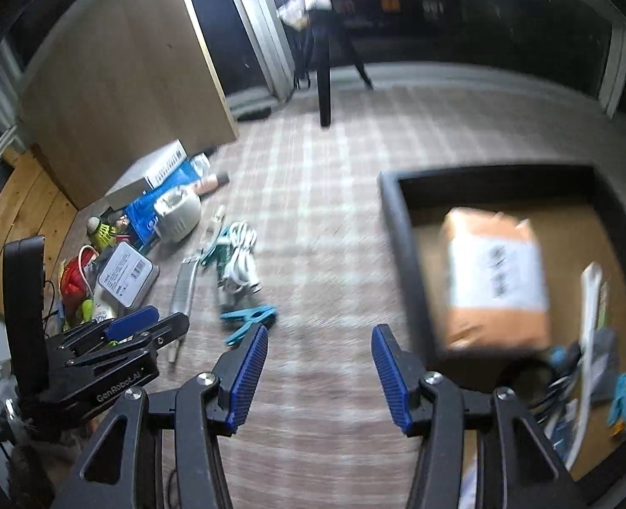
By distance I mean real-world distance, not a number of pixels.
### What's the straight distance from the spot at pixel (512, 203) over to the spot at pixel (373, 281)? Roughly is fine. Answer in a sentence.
Measured point to point, the spot at pixel (512, 203) and the spot at pixel (373, 281) are 18cm apart.

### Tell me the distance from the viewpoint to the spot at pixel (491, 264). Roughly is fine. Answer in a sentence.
The spot at pixel (491, 264) appears at a camera distance of 15cm.

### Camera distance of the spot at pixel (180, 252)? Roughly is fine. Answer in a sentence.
The estimated depth of the spot at pixel (180, 252) from the camera is 29cm.

